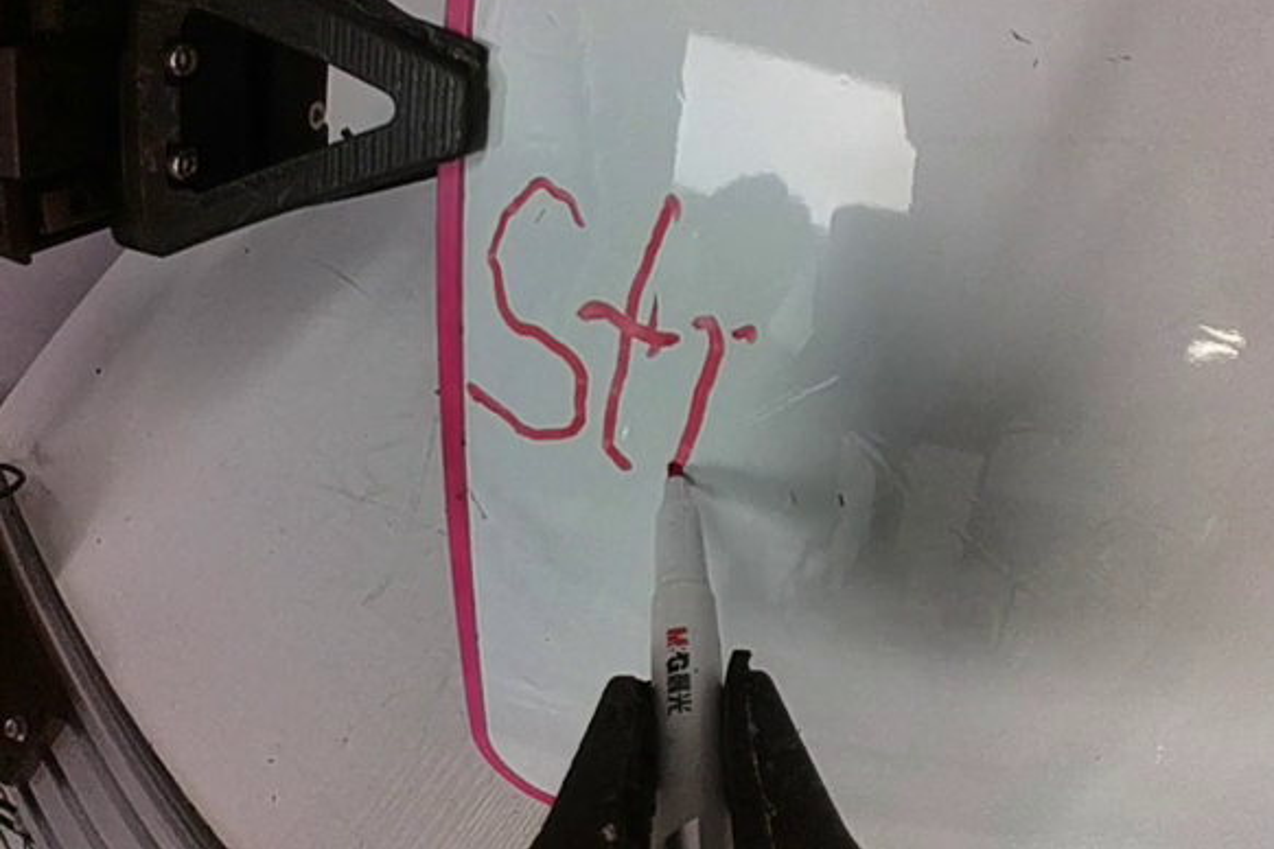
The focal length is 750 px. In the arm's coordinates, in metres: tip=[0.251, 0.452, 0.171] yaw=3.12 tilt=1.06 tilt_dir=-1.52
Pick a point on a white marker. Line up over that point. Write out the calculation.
White marker: at (684, 633)
Spot straight below the gripper: (764, 742)
Gap right in the image: about -0.002 m
Gap up in the image: about 0.008 m
Image right, in the arm's axes = (cos(yaw), sin(yaw)) = (cos(3.12), sin(3.12)) = (-1.000, 0.022)
Image up, in the arm's axes = (-sin(yaw), cos(yaw)) = (-0.022, -1.000)
Move = gap right * image right + gap up * image up = -0.002 * (-1.000, 0.022) + 0.008 * (-0.022, -1.000) = (0.002, -0.008) m
Goal = tip + move = (0.251, 0.452) + (0.002, -0.008) = (0.253, 0.444) m
Distance to move = sqrt(0.002^2 + (-0.008)^2) = 0.008 m
Lined up to begin with (within 0.02 m)? 0.008 < 0.02, so yes
